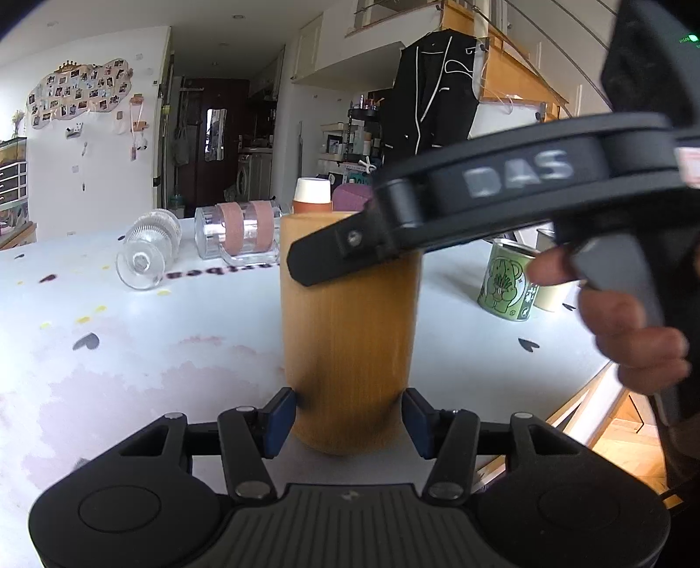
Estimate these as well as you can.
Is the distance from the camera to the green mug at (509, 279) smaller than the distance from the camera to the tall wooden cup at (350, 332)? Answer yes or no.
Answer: No
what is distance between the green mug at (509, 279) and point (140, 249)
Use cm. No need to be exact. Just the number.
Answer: 42
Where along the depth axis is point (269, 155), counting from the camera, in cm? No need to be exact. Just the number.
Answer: 281
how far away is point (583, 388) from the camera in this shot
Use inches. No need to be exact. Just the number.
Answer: 10
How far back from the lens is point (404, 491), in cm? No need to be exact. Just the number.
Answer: 6
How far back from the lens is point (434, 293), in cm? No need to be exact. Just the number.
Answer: 40
